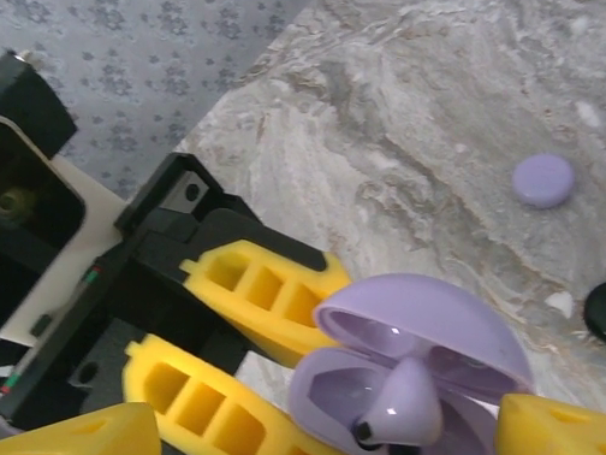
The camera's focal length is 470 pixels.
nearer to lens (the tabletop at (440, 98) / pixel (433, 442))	pixel (433, 442)
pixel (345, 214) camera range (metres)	0.491
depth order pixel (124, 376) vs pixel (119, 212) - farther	pixel (119, 212)
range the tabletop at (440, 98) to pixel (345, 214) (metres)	0.162
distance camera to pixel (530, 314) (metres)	0.362
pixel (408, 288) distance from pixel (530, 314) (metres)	0.312
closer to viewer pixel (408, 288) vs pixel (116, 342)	pixel (408, 288)
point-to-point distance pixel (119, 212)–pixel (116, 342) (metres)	0.047
